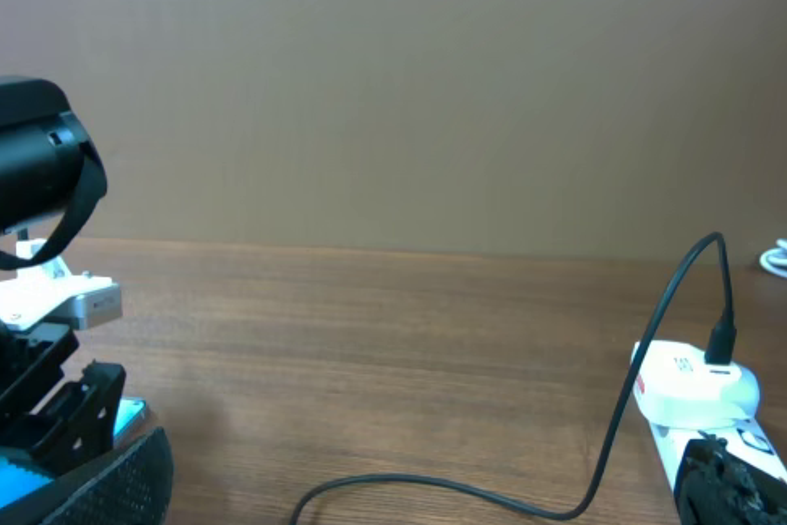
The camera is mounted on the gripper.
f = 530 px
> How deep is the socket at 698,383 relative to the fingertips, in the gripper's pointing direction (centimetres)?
19.6 cm
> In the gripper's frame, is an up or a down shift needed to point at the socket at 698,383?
Down
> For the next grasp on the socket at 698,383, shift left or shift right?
Right
